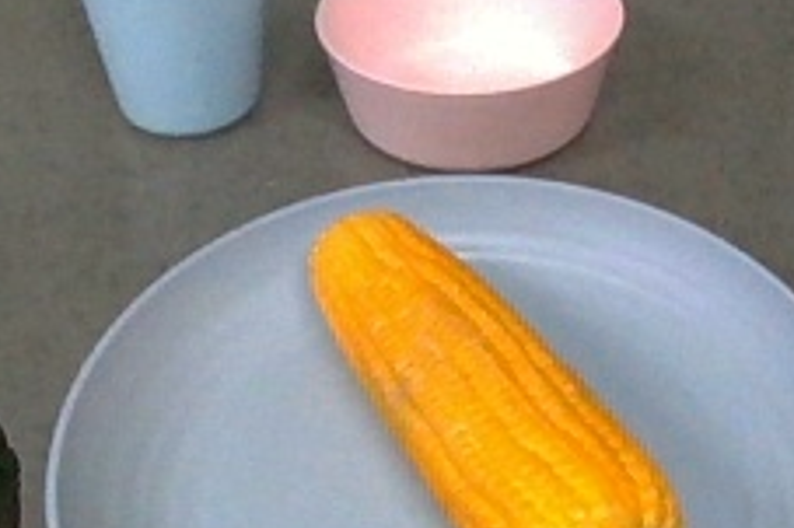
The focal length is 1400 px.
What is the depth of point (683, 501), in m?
0.392
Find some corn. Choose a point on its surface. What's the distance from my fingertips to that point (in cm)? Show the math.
Where the fingertips would meet: at (582, 455), depth ~ 10.0 cm
Corn: at (547, 484), depth ~ 34.0 cm
Forward = object depth - fingertip depth = 34.0 - 10.0 = 24.0 cm
Right of the fingertips ~ 1.0 cm
Down from the fingertips ~ 6.1 cm
Distance = sqrt(forward**2 + right**2 + down**2) = sqrt(24.0**2 + 1.0**2 + 6.1**2) = 24.8 cm
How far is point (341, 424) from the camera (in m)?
0.418
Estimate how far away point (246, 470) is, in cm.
40.3
